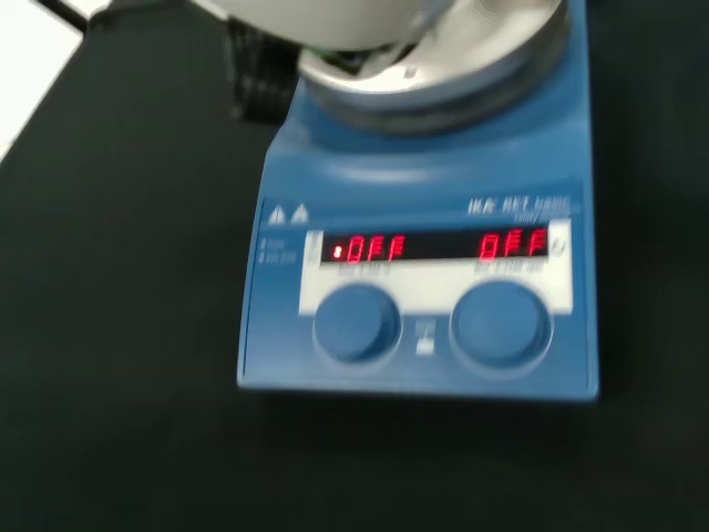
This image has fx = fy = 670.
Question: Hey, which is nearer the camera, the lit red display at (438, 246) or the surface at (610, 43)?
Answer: That would be the lit red display at (438, 246).

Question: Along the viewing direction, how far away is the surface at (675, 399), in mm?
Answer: It's 276 millimeters away.

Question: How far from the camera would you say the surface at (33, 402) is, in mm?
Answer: Around 357 millimeters.

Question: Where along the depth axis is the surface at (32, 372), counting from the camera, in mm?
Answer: About 370 millimeters from the camera.

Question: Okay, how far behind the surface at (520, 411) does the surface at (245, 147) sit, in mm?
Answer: By about 155 millimeters.

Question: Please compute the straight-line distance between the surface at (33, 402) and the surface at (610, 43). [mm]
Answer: Estimated: 383 millimeters.

